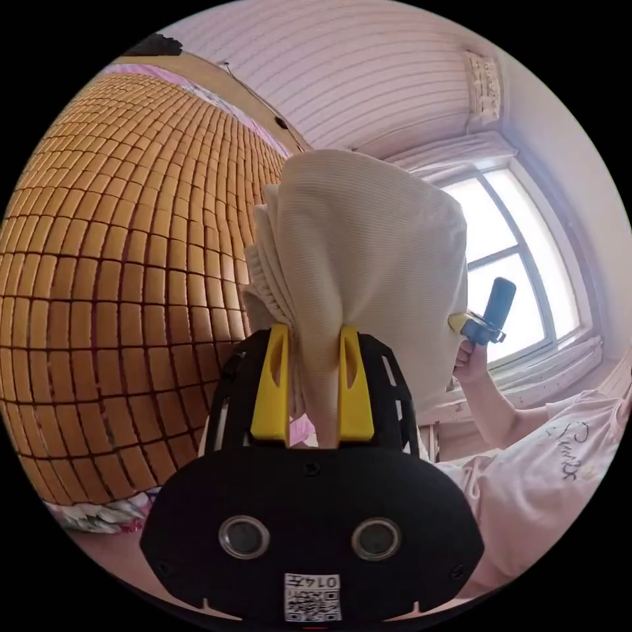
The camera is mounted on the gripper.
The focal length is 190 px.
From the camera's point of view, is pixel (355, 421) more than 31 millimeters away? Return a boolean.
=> true
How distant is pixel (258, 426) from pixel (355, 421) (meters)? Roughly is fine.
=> About 0.04 meters apart.
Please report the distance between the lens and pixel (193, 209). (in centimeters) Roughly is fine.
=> 19 centimeters from the camera.
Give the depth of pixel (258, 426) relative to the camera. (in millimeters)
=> It's about 61 millimeters away.
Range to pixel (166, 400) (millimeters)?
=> I'd estimate 117 millimeters.
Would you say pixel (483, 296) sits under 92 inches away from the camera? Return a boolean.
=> true
